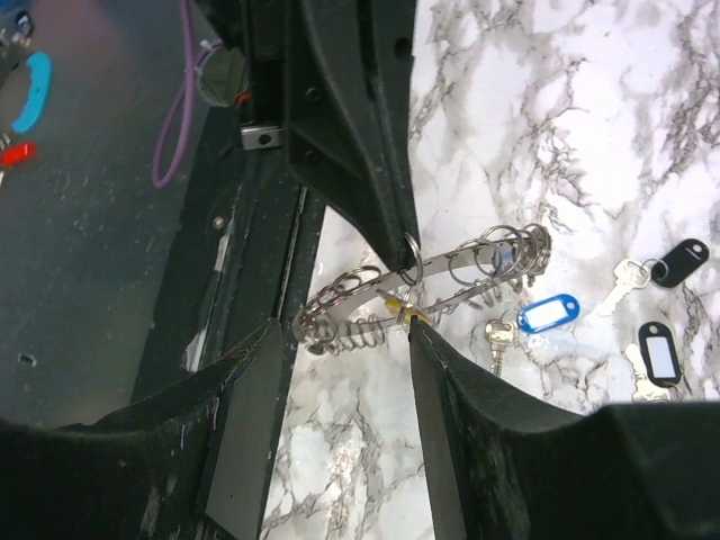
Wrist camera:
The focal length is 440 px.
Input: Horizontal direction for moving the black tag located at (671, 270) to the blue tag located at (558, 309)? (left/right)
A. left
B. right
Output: A.
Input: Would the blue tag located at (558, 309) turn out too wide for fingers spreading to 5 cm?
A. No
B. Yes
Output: A.
